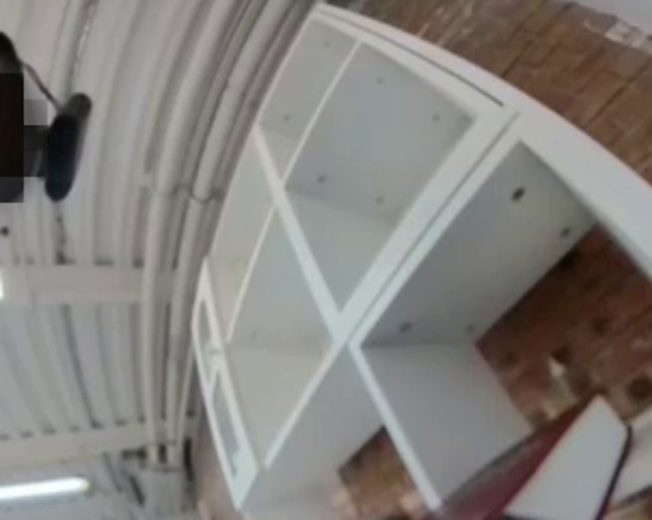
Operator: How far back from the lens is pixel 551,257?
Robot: 33.6 cm
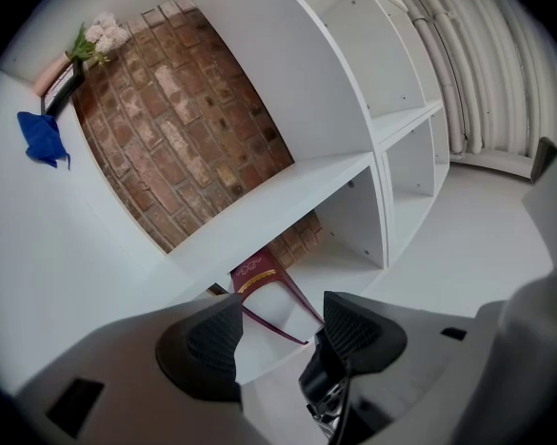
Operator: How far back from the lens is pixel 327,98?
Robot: 15.9 cm
